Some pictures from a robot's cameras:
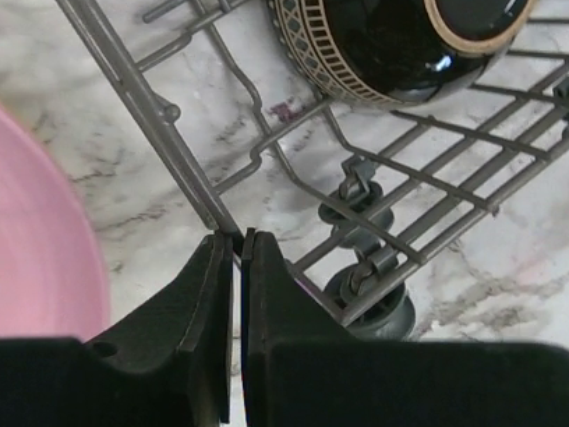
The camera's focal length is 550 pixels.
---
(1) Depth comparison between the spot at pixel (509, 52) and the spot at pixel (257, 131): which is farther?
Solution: That's the spot at pixel (509, 52).
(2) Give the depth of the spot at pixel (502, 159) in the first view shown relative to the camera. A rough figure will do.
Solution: The depth is 0.20 metres.
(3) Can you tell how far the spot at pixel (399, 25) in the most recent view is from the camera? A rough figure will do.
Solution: Looks like 0.18 metres.
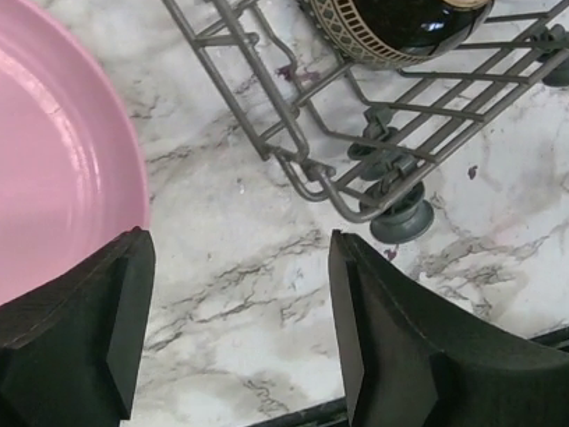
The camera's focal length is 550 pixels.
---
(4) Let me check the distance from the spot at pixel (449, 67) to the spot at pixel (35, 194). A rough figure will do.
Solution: ~0.25 metres
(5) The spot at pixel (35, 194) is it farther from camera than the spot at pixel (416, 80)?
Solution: No.
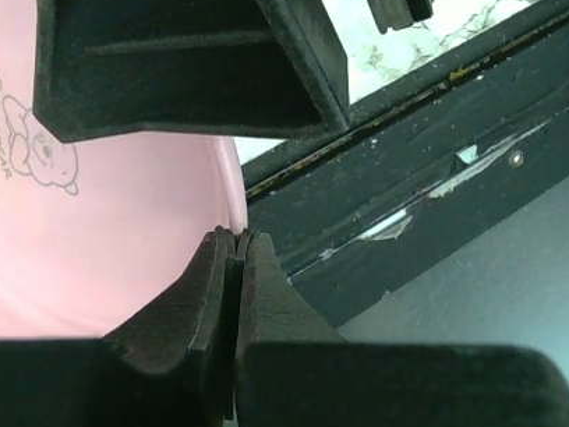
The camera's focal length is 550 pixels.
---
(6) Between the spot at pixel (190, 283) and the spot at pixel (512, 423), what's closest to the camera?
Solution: The nearer one is the spot at pixel (512, 423).
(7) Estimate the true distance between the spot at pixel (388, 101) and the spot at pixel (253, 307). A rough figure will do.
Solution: Estimated: 0.28 metres.
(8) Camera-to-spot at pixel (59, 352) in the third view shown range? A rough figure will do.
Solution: Estimated at 0.03 metres.
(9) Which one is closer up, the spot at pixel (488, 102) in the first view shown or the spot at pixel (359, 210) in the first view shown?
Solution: The spot at pixel (359, 210) in the first view shown is the nearer one.
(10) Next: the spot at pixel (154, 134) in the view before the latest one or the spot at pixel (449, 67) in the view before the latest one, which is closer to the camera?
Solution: Looks like the spot at pixel (154, 134) in the view before the latest one.
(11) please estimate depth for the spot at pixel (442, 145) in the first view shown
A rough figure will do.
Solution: Somewhere near 0.29 metres.
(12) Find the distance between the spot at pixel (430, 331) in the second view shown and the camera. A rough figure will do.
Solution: It's roughly 0.08 metres from the lens.
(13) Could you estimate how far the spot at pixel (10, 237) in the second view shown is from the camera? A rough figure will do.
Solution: Maybe 0.24 metres.
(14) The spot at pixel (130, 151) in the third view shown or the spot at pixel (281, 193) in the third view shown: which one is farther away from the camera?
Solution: It's the spot at pixel (281, 193) in the third view shown.
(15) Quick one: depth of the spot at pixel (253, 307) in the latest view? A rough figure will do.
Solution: Depth: 0.09 metres.
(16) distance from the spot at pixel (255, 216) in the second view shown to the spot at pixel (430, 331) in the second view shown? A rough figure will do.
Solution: Approximately 0.22 metres.
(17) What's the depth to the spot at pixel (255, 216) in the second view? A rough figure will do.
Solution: 0.30 metres.
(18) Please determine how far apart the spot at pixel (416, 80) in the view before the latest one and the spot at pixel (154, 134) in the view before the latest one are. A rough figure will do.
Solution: Roughly 0.16 metres in a straight line.
